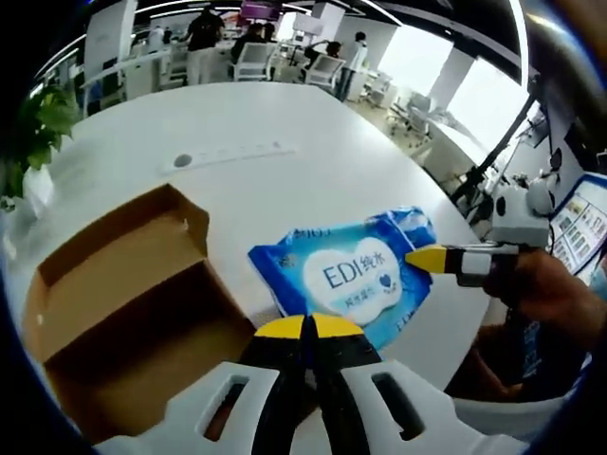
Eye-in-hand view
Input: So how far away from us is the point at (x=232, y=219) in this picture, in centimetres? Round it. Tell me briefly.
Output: From where the picture was taken, the point at (x=232, y=219) is about 28 centimetres away.
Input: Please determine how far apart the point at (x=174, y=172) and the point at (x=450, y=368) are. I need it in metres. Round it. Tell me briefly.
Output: The distance separating the point at (x=174, y=172) and the point at (x=450, y=368) is roughly 0.62 metres.
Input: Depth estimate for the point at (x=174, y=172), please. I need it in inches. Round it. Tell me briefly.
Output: The z-distance from the camera to the point at (x=174, y=172) is 12 inches.
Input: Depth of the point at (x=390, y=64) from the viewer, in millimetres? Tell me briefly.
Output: The distance from the camera to the point at (x=390, y=64) is 3431 millimetres.
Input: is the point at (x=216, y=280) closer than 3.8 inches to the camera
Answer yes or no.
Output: No
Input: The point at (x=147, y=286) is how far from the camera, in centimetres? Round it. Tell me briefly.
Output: In camera coordinates, the point at (x=147, y=286) has a depth of 12 centimetres.
